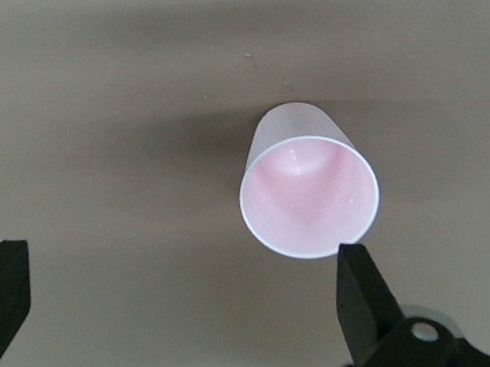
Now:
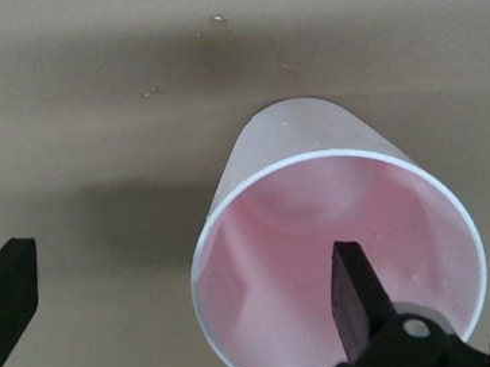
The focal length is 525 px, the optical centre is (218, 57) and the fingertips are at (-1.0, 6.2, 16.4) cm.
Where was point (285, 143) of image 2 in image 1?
[286, 130]
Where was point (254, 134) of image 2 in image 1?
[268, 124]
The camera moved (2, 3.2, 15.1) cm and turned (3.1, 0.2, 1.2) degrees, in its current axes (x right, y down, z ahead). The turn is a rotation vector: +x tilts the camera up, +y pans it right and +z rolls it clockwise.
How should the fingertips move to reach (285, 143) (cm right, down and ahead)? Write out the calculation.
In image 1: (286, 130)
Lens distortion: small, but the point shifts too little to triangulate reliably
Depth ≈ 14.7 cm
Right of the camera = (x - centre x) * depth / focal length = (285 - 218) * 14.7 / 525 = 1.9 cm
Down from the camera = (y - centre y) * depth / focal length = (143 - 57) * 14.7 / 525 = 2.4 cm
Offset = (right, down, depth) - fingertips = (1.9, 2.4, 14.7) - (-1.0, 6.2, 16.4) = (2.9, -3.8, -1.7) cm
Between the fingers? no
